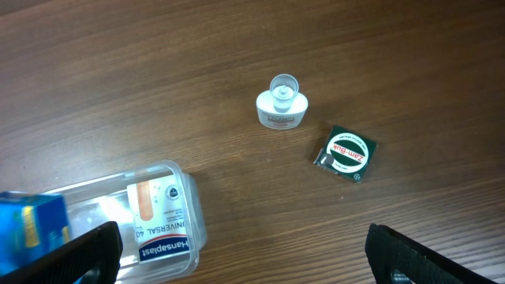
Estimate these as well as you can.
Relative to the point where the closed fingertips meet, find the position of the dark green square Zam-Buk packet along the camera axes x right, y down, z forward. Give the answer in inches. (5.3, -0.7, 10.4)
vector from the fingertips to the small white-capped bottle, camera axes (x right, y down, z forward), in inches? (1.4, -3.1, 7.6)
